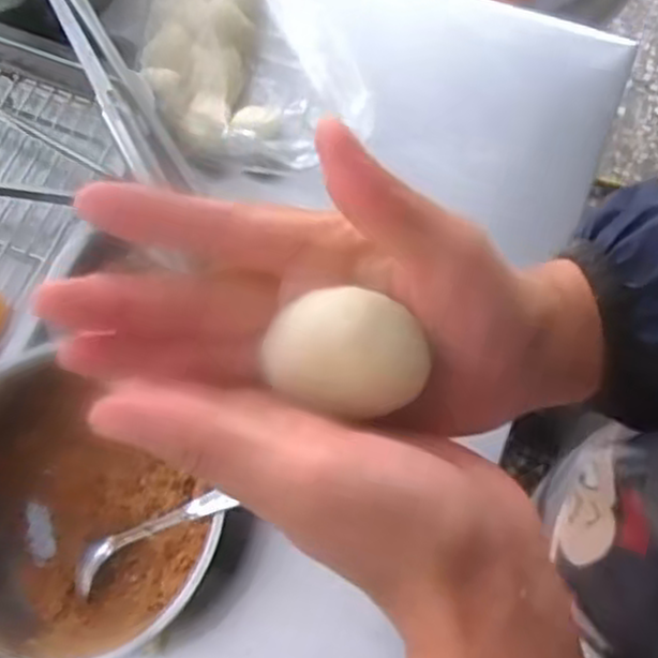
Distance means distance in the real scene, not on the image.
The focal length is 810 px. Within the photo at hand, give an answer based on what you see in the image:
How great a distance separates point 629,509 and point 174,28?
496 millimetres

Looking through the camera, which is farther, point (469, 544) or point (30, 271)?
point (30, 271)

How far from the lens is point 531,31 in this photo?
2.017ft

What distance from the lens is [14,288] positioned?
0.589m

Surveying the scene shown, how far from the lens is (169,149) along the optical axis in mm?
553

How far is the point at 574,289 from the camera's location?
26.2 centimetres

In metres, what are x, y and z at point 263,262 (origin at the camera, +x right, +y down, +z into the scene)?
(-0.019, -0.020, 0.237)

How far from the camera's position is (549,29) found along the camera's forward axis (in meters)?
0.617

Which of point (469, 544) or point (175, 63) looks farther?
point (175, 63)

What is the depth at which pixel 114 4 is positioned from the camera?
64.2 cm

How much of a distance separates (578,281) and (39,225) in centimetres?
48.8

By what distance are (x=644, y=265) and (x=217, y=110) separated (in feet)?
1.255

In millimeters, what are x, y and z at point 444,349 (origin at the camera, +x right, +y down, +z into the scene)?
(35, 6, 241)

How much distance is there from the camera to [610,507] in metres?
0.261

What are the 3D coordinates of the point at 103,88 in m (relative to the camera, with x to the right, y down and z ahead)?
(-0.153, -0.164, 0.545)

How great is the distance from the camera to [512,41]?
2.014 ft

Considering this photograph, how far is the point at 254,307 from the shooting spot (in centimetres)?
24.2

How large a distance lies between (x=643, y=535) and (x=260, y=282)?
135mm

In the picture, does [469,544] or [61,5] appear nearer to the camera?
[469,544]

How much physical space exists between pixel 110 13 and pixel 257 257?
493mm

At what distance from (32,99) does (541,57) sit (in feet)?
1.318
